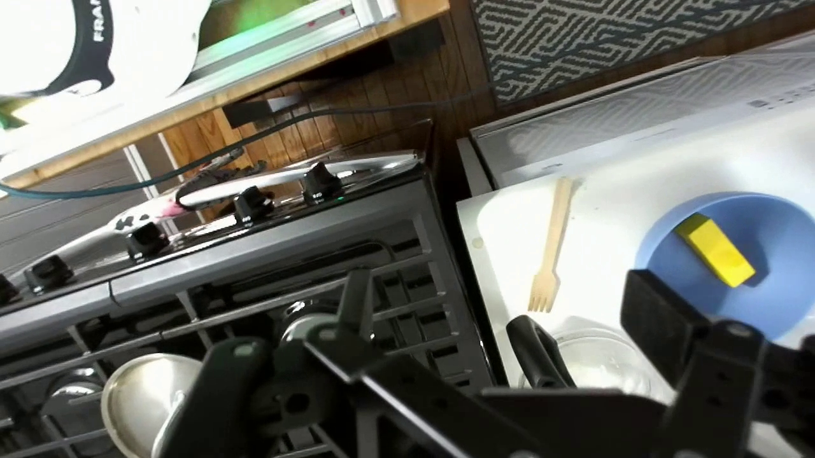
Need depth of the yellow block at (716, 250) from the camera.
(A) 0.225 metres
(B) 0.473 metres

(B) 0.473 metres

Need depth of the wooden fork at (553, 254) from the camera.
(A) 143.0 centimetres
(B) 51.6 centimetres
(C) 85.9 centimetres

(B) 51.6 centimetres

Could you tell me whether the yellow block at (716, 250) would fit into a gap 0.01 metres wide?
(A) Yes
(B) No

(B) No

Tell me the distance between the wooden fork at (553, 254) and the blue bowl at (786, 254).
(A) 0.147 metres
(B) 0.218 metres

(B) 0.218 metres

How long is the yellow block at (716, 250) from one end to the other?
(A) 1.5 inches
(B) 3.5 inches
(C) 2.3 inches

(B) 3.5 inches

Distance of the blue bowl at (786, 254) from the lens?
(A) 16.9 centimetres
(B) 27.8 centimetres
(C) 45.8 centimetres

(C) 45.8 centimetres

